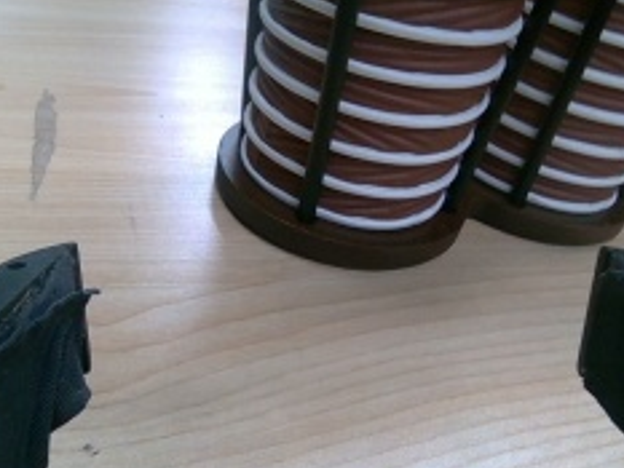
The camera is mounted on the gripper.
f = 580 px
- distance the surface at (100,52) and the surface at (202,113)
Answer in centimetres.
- 8.7 centimetres
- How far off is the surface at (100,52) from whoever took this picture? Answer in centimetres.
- 33.1 centimetres
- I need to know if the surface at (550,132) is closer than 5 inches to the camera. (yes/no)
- no
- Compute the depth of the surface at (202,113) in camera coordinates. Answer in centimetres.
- 29.4 centimetres
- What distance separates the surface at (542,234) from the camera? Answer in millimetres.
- 258 millimetres
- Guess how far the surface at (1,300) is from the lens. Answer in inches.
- 2.9 inches
